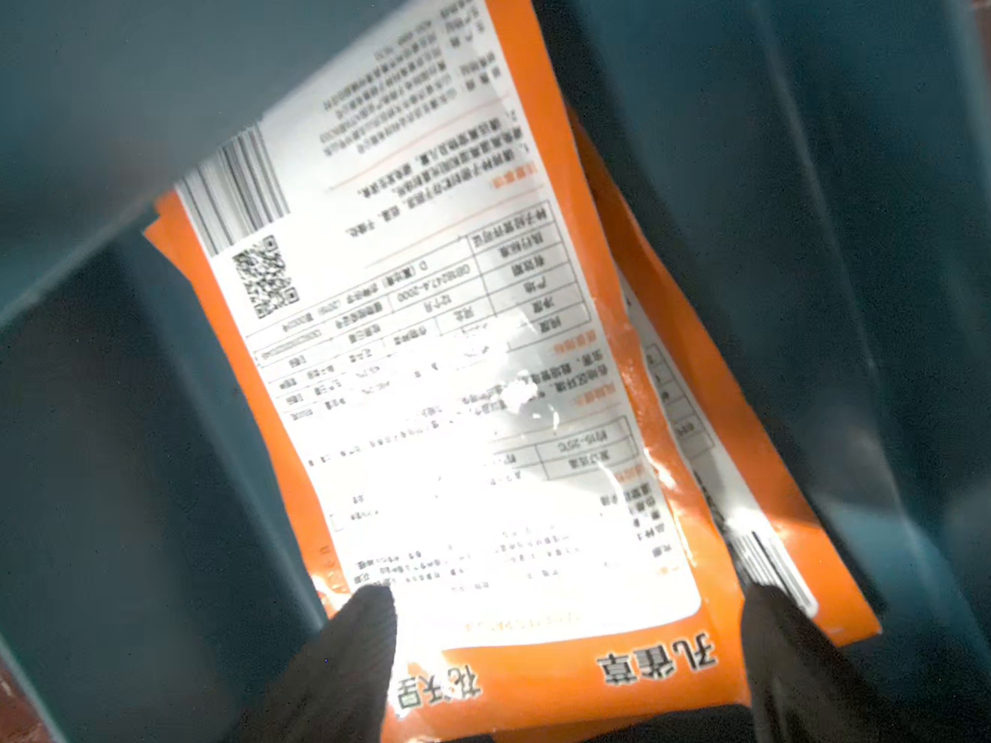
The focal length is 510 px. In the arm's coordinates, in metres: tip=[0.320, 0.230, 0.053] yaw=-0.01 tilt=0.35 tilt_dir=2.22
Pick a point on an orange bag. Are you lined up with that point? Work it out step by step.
Orange bag: pixel (384, 235)
Spot straight below the gripper: (598, 509)
Error right in the picture ≈ -0.052 m
Error up in the picture ≈ 0.063 m
Picture right, in the arm's axes = (cos(yaw), sin(yaw)) = (cos(-0.01), sin(-0.01)) = (1.000, -0.010)
Picture up, in the arm's axes = (-sin(yaw), cos(yaw)) = (0.010, 1.000)
Move = error right · picture right + error up · picture up = -0.052 · (1.000, -0.010) + 0.063 · (0.010, 1.000) = (-0.051, 0.064) m
New position = tip + move = (0.320, 0.230) + (-0.051, 0.064) = (0.269, 0.294) m
Distance to move = √((-0.051)² + 0.064²) = 0.082 m
Lined up (within 0.02 m)? 0.082 ≥ 0.02, so no
